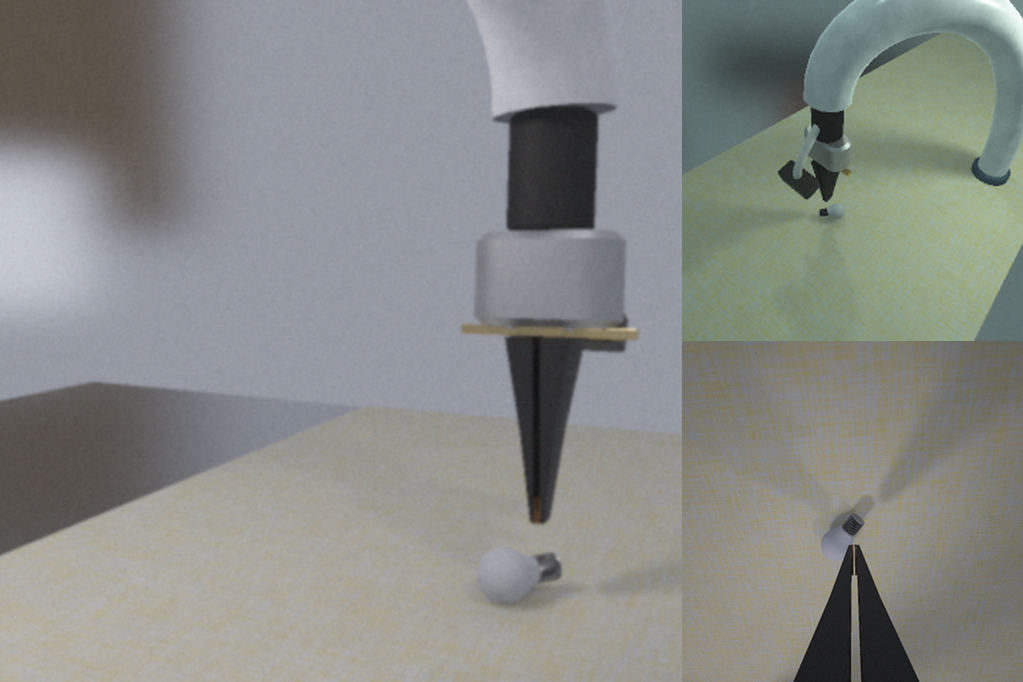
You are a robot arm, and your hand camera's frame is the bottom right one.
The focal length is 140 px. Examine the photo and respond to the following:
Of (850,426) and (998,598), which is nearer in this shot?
(850,426)

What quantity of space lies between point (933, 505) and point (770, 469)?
0.559ft

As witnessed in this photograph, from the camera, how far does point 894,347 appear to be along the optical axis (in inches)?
4.27

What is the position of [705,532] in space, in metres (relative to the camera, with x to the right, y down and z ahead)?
(-0.165, 0.024, 0.158)

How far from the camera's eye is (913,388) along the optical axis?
117 mm

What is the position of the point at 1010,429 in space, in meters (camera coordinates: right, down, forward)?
(0.144, -0.074, 0.128)

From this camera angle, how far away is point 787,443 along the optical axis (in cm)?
12.9

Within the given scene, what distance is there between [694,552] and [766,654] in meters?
0.203

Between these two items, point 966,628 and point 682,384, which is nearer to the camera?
point 682,384

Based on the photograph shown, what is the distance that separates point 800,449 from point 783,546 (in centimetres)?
11.1

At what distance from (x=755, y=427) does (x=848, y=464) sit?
0.289 feet

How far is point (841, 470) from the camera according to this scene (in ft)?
0.452

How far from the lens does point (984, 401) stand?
4.74 inches

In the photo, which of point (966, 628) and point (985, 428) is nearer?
point (985, 428)

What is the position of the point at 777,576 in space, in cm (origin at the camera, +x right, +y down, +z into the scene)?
(-9.5, 8.3, 17.9)

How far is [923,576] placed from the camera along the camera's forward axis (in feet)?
0.596

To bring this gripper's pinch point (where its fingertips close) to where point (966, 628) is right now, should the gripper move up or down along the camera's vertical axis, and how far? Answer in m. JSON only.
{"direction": "down", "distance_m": 0.147}

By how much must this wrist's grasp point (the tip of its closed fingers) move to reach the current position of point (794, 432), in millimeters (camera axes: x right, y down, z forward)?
(-53, -104, 14)

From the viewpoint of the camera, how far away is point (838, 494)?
14.5 cm

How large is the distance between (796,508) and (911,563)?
15.1 centimetres

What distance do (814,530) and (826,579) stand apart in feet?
0.232

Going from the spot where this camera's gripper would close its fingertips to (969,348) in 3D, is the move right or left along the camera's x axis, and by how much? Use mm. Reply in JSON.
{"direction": "right", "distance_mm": 90}

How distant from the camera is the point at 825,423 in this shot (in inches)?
4.90

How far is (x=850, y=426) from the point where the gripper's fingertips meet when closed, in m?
0.110

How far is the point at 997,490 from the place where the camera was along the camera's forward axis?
0.146m
